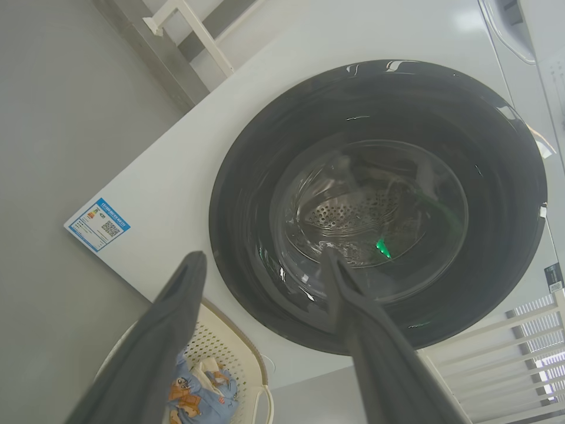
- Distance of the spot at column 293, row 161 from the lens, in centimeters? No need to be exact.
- 43 cm
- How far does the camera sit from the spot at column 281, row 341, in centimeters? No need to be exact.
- 61 cm
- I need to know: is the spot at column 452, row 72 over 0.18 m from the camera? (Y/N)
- Y
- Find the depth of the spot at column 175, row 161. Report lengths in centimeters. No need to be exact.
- 44 cm
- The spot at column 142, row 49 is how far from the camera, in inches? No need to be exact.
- 44 in
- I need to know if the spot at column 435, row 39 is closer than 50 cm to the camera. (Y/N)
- Y
